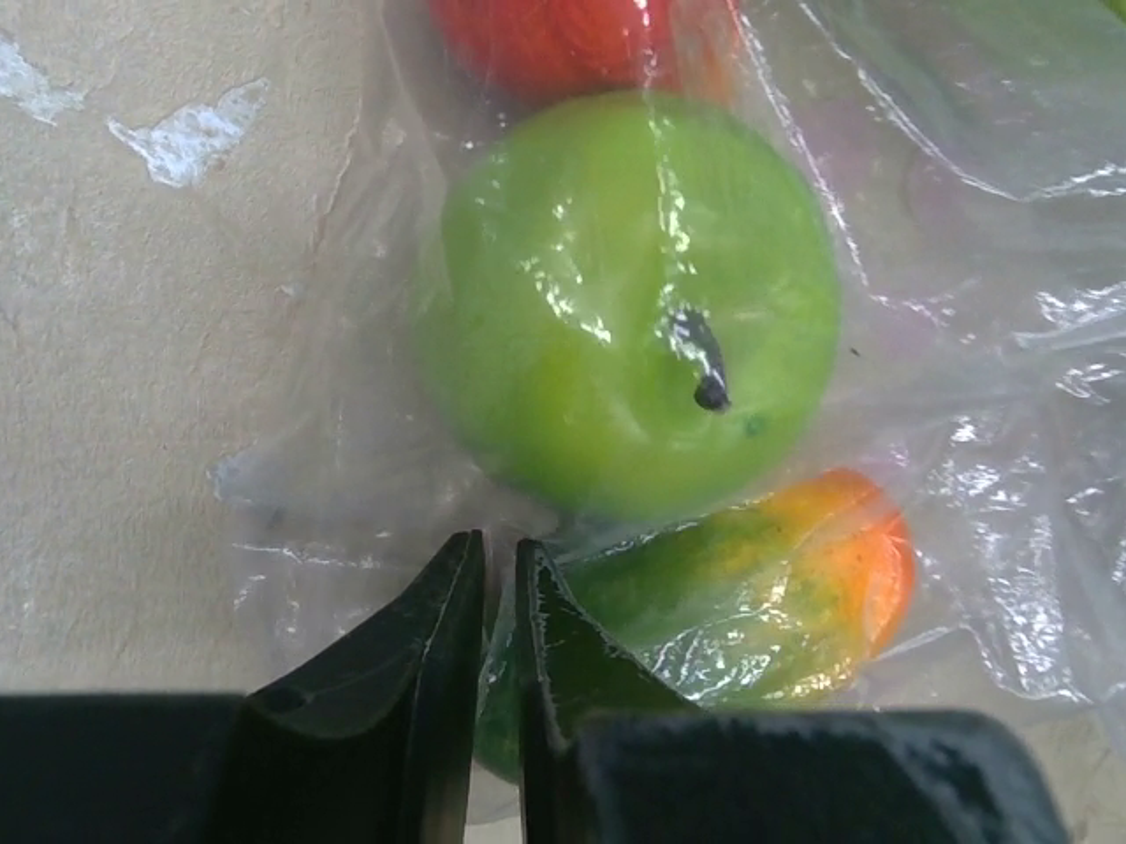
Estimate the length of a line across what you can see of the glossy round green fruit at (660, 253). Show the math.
Real size ≈ 7.0 cm
Opposite edges: (523, 492), (736, 121)
Size in the image = √((736 − 523)² + (492 − 121)²) = 428 px
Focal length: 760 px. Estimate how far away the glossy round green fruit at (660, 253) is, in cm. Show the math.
Distance = focal length × real size / size in the image = 760 × 7.0 / 428 = 12.4 cm
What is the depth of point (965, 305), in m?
0.229
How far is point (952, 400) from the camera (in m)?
0.232
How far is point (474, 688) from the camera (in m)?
0.127
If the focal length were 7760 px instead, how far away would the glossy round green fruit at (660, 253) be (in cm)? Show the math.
Distance = focal length × real size / size in the image = 7760 × 7.0 / 428 = 126.9 cm
